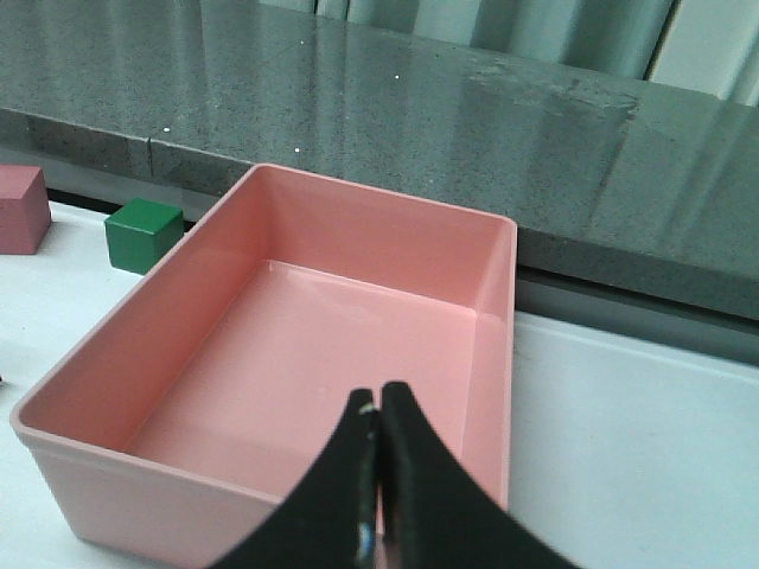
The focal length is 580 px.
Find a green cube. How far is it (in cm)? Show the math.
Pixel: (146, 228)
Endpoints: (110, 261), (166, 205)
Apparent span = sqrt((166 - 110)^2 + (261 - 205)^2) = 79 px
Real span ≈ 7.2 cm
Distance = focal length * real span / apparent span = 580 * 7.2 / 79 = 52.9 cm
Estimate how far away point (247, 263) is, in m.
0.530
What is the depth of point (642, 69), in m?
0.963
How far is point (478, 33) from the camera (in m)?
1.017
